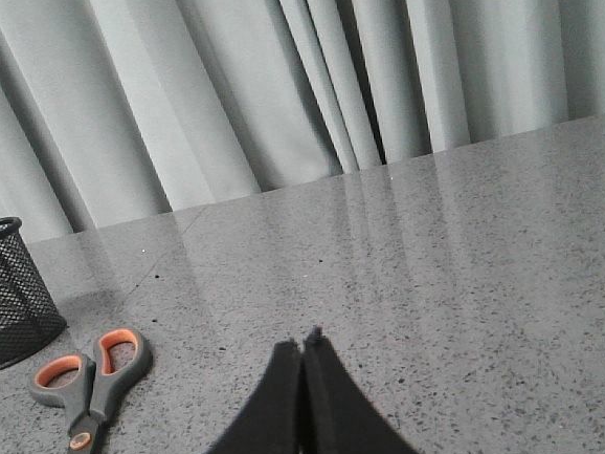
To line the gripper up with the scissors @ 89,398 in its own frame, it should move 12.8 cm left and 12.9 cm down.
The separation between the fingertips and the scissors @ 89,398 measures 24.3 cm.
